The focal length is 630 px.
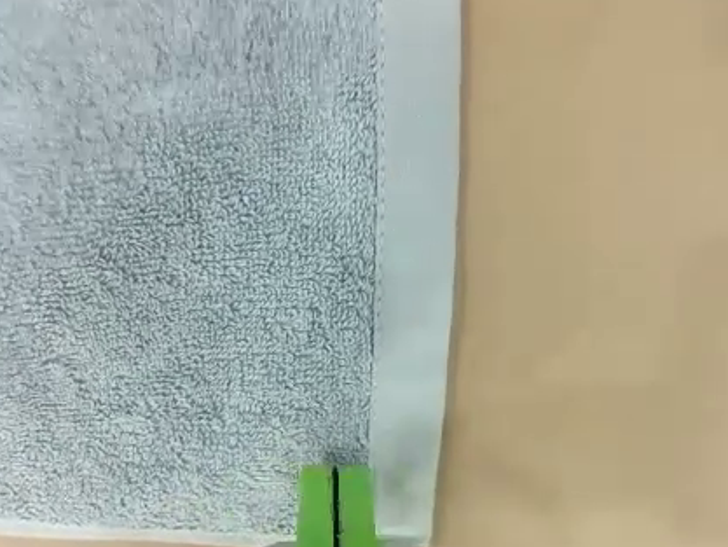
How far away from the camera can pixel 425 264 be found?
14.5 centimetres

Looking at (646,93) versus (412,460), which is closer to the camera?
(646,93)

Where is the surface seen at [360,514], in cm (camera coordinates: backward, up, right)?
(-12.5, -5.0, 0.0)

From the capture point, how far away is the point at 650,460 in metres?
0.158

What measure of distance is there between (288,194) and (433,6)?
2.09 inches

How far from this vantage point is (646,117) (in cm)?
13.5

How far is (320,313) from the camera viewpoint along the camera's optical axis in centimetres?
14.8

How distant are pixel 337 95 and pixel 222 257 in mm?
46

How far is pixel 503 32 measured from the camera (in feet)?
0.431

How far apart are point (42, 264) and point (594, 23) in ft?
0.473

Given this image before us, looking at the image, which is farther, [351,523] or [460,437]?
[460,437]

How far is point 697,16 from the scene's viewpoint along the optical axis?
128 mm

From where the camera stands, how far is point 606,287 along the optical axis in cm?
14.6

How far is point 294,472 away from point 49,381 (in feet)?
0.232

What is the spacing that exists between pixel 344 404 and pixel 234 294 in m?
0.038

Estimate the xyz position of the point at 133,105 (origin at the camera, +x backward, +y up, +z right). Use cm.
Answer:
(-13.6, 3.9, -5.2)

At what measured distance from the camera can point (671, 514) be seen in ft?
0.534

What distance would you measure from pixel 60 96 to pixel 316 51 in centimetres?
6.2

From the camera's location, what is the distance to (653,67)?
0.132 meters

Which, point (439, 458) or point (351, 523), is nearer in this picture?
point (351, 523)

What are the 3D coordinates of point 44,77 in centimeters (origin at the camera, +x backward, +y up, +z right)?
(-13.4, 4.9, -7.5)
